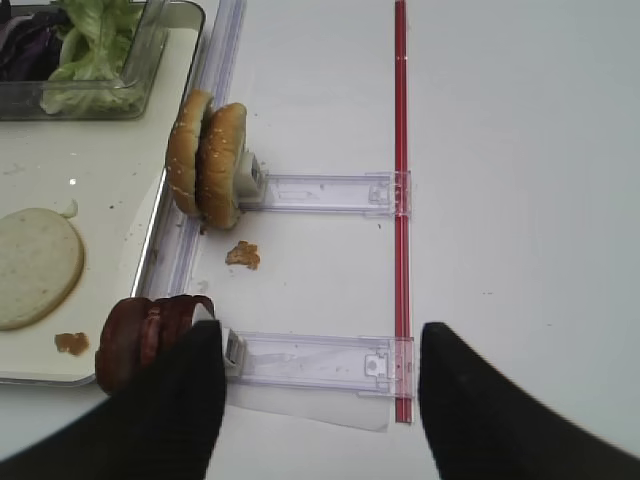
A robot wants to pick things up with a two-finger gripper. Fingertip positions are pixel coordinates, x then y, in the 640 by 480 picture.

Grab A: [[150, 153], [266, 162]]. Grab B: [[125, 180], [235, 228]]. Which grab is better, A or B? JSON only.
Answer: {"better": "A", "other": "slips"}

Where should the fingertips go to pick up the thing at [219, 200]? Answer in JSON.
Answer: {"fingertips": [[162, 150], [256, 151]]}

